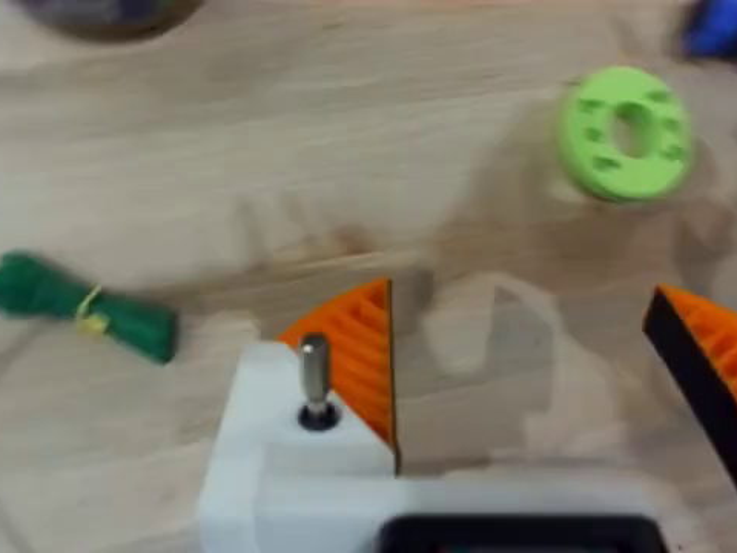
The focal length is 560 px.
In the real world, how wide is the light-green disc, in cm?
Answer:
About 9.1 cm.
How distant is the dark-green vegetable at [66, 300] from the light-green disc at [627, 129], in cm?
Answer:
About 36.6 cm.
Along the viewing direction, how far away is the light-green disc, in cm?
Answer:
About 38.9 cm.
